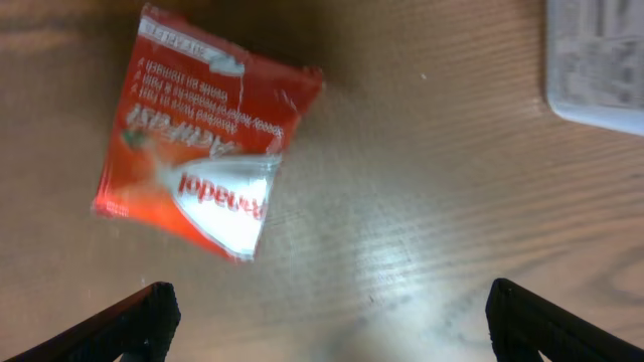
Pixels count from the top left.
Teleop check: in the wrist view, should I jog up or down to line up with the pale printed packet at column 599, row 60, and how far? In cm, please. up: 5.9
How far is the pale printed packet at column 599, row 60 laterally from where the fingertips are? In cm, please. right: 11.1
Is the pale printed packet at column 599, row 60 beyond where the jaws end up after a 17 cm advance along their pointing direction? Reply YES or NO. NO
